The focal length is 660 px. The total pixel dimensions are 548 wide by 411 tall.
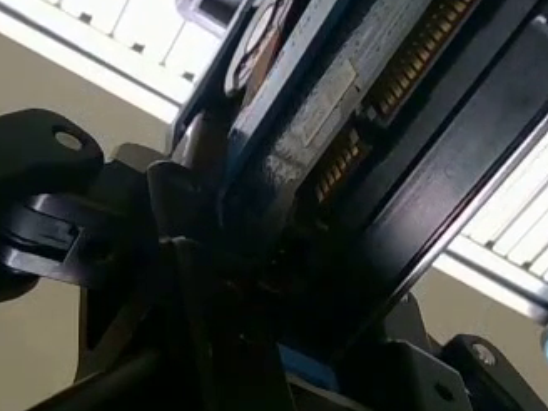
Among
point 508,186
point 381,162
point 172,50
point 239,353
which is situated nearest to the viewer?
point 239,353

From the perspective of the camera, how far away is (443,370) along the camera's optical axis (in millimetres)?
100

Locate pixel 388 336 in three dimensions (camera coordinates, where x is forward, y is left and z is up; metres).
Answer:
(0.109, -0.019, -0.022)

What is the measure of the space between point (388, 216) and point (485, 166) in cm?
1.6

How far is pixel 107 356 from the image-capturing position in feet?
0.303

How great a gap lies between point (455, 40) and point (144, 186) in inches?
2.21

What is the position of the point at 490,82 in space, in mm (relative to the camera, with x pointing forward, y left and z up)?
(93, -30, 17)

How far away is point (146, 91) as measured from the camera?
0.473 metres

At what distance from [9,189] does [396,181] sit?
5.6cm

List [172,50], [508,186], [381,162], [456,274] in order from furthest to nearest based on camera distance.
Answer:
[456,274] → [508,186] → [172,50] → [381,162]

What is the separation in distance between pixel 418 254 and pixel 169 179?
0.044 m

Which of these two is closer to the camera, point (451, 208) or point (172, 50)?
point (451, 208)

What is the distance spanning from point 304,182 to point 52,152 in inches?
1.56

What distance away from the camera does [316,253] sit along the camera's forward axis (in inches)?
4.18

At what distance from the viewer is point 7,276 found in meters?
0.097

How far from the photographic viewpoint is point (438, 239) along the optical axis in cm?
10.0

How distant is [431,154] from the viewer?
3.84 inches

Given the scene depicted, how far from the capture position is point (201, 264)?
0.093 metres

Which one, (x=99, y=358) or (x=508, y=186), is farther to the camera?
(x=508, y=186)

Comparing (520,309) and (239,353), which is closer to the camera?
(239,353)

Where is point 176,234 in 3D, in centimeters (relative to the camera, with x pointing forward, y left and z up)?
(10.1, 1.5, -0.5)

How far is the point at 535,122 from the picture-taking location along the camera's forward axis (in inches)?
3.63
